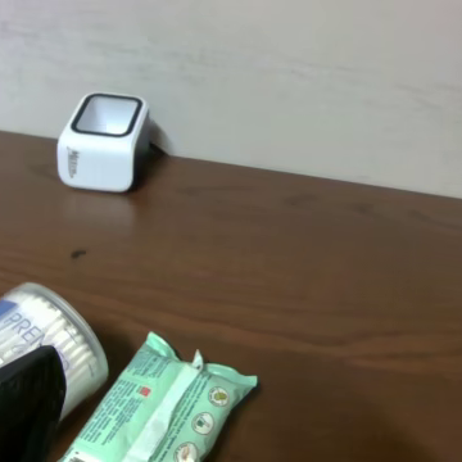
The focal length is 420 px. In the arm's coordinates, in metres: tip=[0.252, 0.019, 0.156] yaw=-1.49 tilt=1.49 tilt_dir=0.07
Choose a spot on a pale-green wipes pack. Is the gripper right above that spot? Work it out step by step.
Pale-green wipes pack: pixel (172, 398)
Where the gripper would land: below the picture
Offset right in the picture: about -0.043 m
Offset up in the picture: about 0.098 m
Picture right, in the arm's axes = (cos(yaw), sin(yaw)) = (cos(-1.49), sin(-1.49)) = (0.081, -0.997)
Picture up, in the arm's axes = (-sin(yaw), cos(yaw)) = (0.997, 0.081)
Move = offset right * picture right + offset up * picture up = -0.043 * (0.081, -0.997) + 0.098 * (0.997, 0.081) = (0.094, 0.051) m
New position = tip + move = (0.252, 0.019) + (0.094, 0.051) = (0.346, 0.070) m
Distance to move = sqrt(0.094^2 + 0.051^2) = 0.107 m
Lined up (within 0.02 m)? 0.107 >= 0.02, so no
